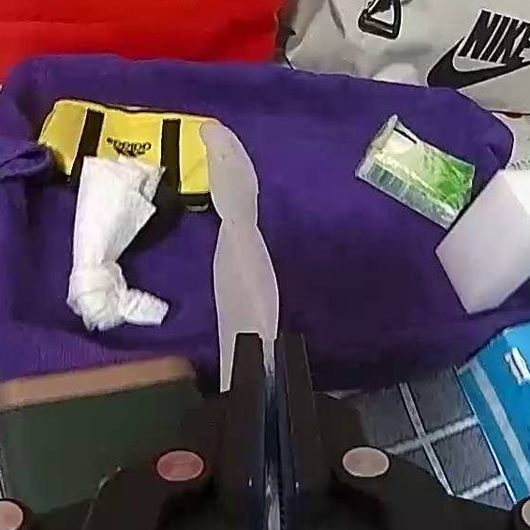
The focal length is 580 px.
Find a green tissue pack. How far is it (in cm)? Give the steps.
Position in the image: (415, 172)
Edges: (402, 204), (436, 147)
Size in the image = √((436 - 402)² + (204 - 147)²) = 66 px
Actual size ≈ 4.6 cm
Distance = focal length · actual size / size in the image = 580 · 4.6 / 66 = 40.4 cm
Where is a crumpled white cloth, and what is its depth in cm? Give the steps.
Position in the image: (110, 247)
Edges: (108, 158), (118, 325)
Size in the image = √((118 - 108)² + (325 - 158)²) = 167 px
Actual size ≈ 8.2 cm
Distance = focal length · actual size / size in the image = 580 · 8.2 / 167 = 28.5 cm
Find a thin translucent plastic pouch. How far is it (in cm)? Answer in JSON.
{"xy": [243, 238], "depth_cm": 16.1}
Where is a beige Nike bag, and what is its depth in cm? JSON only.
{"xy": [462, 4], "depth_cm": 40.8}
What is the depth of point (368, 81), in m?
0.42
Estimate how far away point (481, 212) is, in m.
0.33
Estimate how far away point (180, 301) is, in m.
0.29
